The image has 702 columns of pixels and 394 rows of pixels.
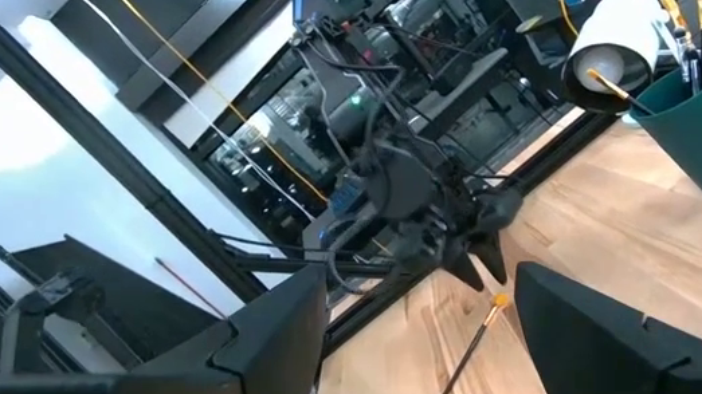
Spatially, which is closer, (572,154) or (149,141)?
(572,154)

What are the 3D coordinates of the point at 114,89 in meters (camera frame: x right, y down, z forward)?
(-1.795, -0.826, 3.466)

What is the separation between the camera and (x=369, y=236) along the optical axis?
44.48 inches

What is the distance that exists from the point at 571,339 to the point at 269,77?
366.7 centimetres

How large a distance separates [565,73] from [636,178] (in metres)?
0.173

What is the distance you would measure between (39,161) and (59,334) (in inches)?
49.97

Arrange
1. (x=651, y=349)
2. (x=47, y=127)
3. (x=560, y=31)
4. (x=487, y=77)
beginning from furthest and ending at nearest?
(x=47, y=127), (x=560, y=31), (x=487, y=77), (x=651, y=349)

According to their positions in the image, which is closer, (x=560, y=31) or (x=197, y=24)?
(x=560, y=31)

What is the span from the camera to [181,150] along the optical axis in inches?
141.48

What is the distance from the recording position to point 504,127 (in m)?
3.768

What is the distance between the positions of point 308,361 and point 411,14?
12.985 feet

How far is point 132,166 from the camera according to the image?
2.288 feet

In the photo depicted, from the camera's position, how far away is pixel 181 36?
3339 mm

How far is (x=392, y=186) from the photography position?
16.35 inches

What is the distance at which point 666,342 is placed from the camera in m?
0.061

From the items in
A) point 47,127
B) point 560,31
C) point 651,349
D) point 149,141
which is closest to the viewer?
point 651,349

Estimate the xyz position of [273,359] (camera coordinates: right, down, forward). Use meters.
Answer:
(-0.012, 0.026, 0.069)

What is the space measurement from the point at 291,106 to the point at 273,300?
11.908 feet

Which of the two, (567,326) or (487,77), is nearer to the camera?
(567,326)

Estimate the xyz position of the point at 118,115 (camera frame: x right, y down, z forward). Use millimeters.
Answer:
(-1757, -618, 3449)

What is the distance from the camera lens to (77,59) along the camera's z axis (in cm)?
340.0

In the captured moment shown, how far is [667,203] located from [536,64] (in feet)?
11.167

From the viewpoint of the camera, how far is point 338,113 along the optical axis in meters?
0.489
